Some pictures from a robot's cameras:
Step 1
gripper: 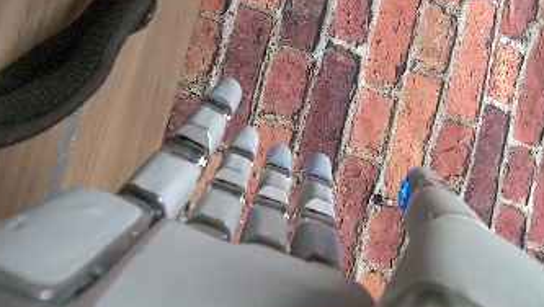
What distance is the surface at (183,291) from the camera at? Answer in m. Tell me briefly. Close to 0.066 metres.
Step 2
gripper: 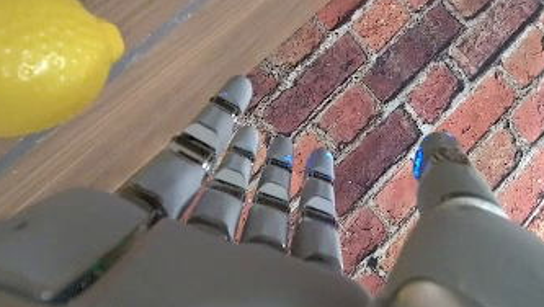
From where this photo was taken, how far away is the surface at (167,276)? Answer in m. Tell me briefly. That's 0.064 metres.
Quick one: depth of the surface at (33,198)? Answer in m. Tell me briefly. I'd say 0.353 metres.
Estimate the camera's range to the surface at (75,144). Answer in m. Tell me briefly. It's about 0.330 metres away.
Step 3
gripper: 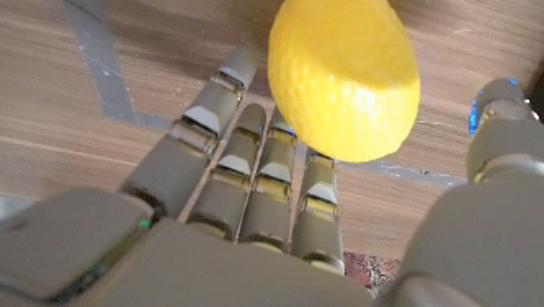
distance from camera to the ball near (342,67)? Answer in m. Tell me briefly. Maybe 0.118 metres.
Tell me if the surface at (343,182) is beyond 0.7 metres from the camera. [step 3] No
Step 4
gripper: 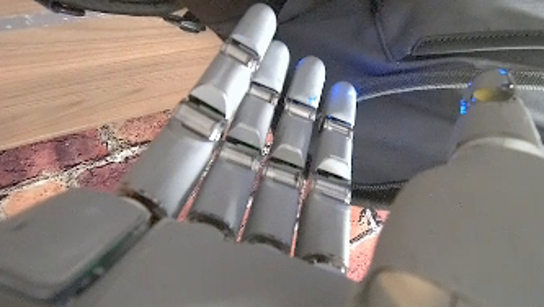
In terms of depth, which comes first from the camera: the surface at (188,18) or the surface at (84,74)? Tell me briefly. Looks like the surface at (188,18).
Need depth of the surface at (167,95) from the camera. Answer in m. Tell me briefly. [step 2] The depth is 0.396 metres.
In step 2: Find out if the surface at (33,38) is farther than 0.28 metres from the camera No
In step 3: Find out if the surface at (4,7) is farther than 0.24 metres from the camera No
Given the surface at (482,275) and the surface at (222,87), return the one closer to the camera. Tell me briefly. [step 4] The surface at (482,275), I think.
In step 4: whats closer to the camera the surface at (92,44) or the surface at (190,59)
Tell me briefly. That's the surface at (92,44).
